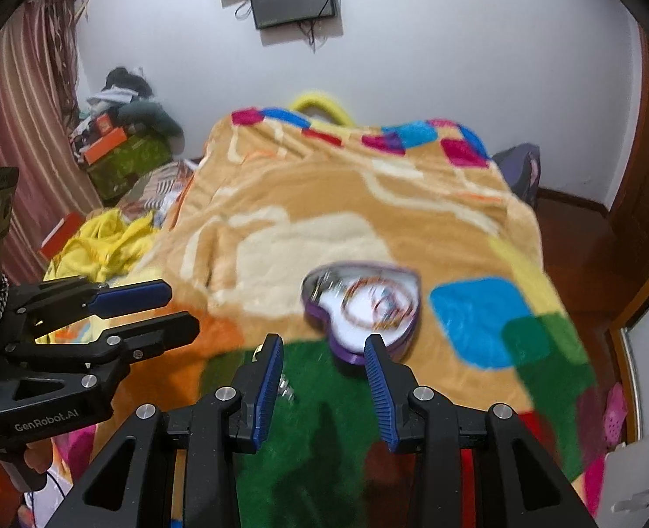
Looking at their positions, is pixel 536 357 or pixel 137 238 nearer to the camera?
pixel 536 357

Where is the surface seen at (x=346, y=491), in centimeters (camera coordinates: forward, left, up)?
(12.3, -1.4, -13.9)

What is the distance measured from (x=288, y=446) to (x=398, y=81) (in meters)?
1.447

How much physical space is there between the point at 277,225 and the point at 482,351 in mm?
267

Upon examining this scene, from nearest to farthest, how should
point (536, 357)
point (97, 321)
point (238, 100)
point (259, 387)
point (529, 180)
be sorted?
point (259, 387) → point (536, 357) → point (97, 321) → point (529, 180) → point (238, 100)

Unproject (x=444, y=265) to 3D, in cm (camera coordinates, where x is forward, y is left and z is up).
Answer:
(25.9, -12.3, -0.1)

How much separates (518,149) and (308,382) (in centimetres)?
145.7

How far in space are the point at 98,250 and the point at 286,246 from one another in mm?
541

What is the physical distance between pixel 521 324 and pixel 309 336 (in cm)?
19.6

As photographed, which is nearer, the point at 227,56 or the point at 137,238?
the point at 137,238

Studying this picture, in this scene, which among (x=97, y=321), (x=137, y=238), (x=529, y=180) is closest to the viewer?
(x=97, y=321)

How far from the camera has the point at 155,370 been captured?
0.558 feet

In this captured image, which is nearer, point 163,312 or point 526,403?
point 526,403

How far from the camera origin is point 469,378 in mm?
168

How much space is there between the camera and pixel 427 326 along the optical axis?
0.214m

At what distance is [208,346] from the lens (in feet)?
0.692

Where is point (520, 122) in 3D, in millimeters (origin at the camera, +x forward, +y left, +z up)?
(1030, -1063, 781)

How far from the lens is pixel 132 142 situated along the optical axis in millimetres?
1201

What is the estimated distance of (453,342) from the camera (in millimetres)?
196

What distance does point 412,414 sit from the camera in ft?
0.230

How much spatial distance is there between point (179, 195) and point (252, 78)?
0.989 m

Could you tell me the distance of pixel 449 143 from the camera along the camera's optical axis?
58.0 centimetres

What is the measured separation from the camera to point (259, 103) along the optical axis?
50.80 inches
